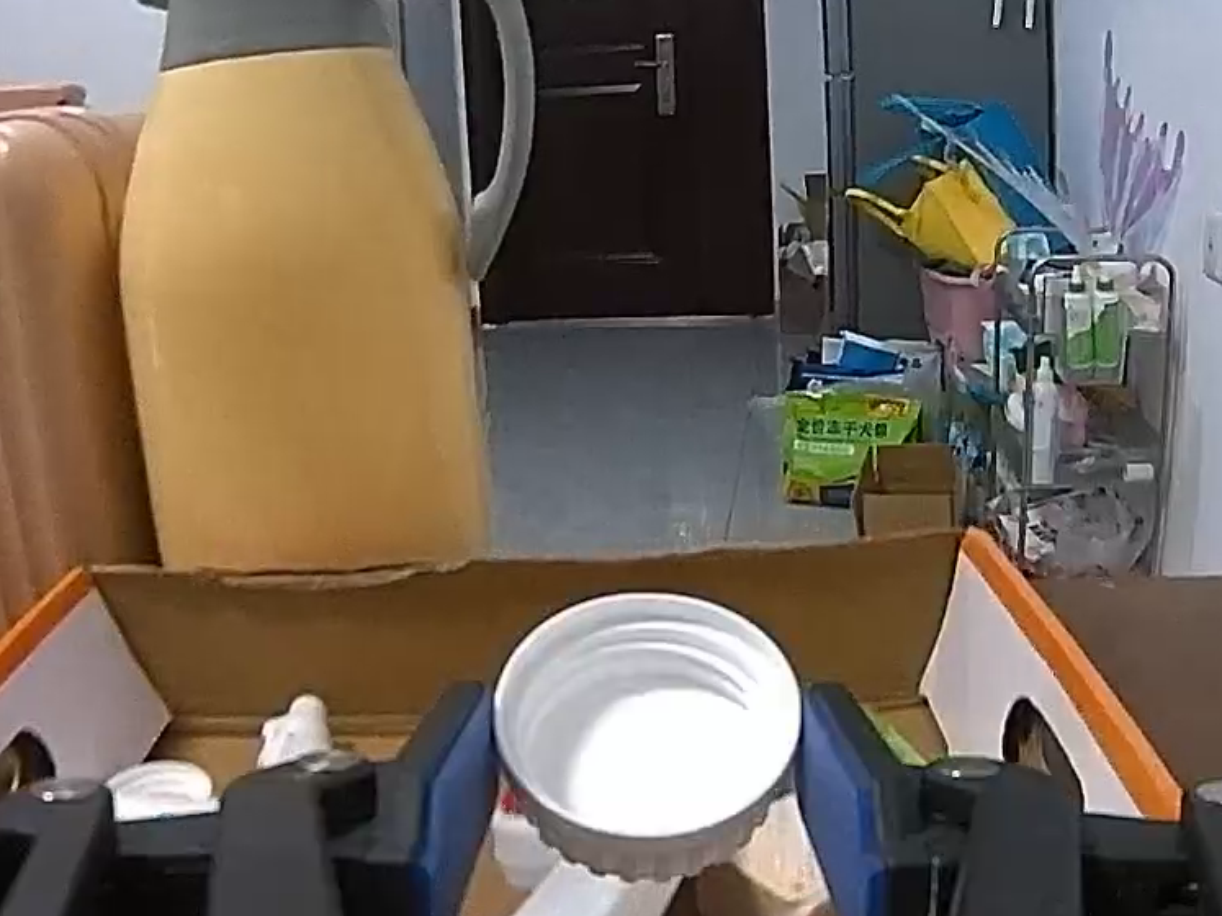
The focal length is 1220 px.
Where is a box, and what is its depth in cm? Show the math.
Position in the image: (912, 488)
Edge pixels: (855, 491), (960, 487)
Size in pixels = √((960 − 855)² + (491 − 487)²) = 105 px
True size ≈ 19.3 cm
Distance = focal length × true size ÷ size in pixels = 1220 × 19.3 ÷ 105 = 224.2 cm
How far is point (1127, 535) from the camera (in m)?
2.01
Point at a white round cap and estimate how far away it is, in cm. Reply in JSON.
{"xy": [648, 717], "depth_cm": 14.7}
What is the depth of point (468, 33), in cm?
465.3
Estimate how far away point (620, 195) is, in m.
4.63
